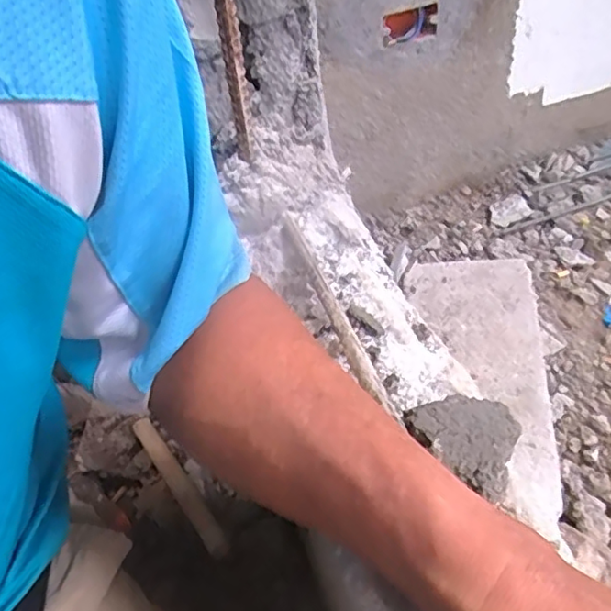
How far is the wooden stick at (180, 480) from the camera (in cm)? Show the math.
Edges: (139, 419), (225, 555)
Actual size ≈ 19.1 cm
Apparent size = sqrt((225 - 139)^2 + (555 - 419)^2) = 161 px
Focal length ≈ 590 px
Depth = focal length * actual size / apparent size = 590 * 19.1 / 161 = 70.0 cm
